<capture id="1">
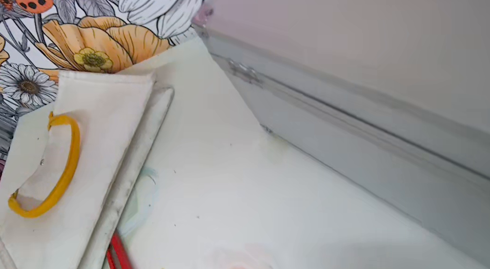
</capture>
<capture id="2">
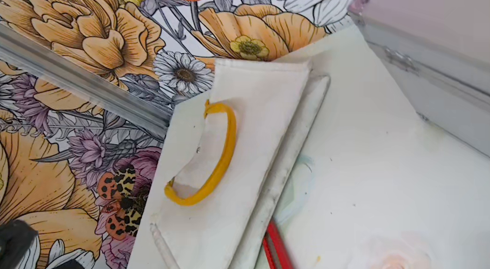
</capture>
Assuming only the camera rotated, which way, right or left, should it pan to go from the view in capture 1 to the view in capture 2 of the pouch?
left

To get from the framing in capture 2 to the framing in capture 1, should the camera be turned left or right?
right

